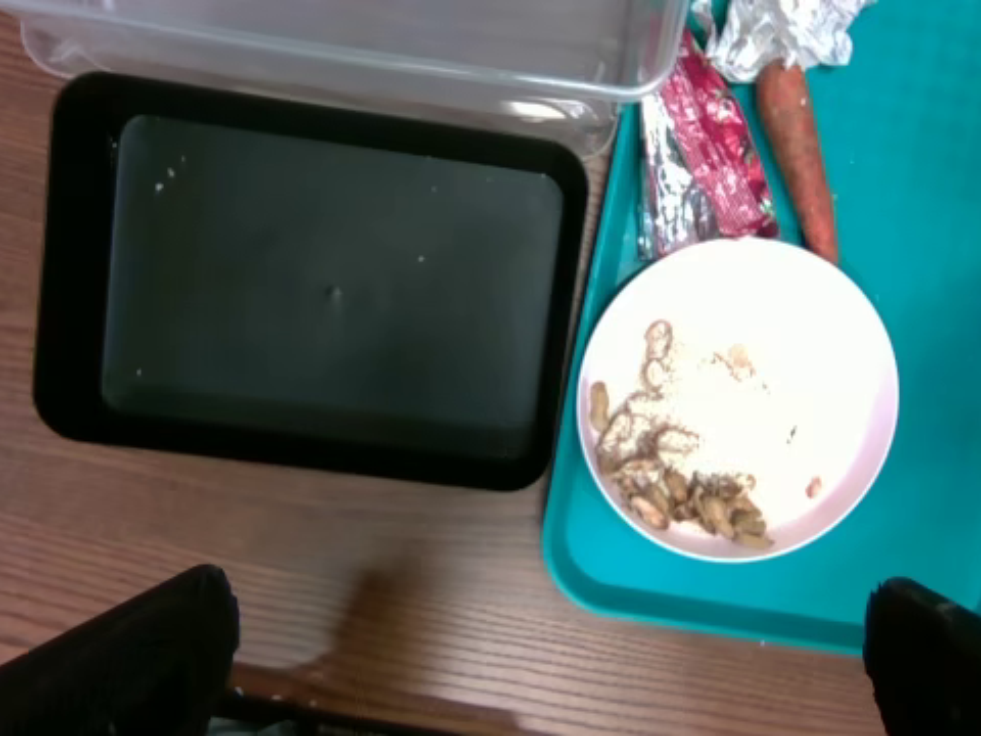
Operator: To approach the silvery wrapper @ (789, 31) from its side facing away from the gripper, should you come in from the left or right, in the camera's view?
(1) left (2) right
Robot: 2
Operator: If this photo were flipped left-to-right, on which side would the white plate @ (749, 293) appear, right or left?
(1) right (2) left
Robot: 2
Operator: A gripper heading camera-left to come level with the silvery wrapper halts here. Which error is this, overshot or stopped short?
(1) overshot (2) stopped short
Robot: 1
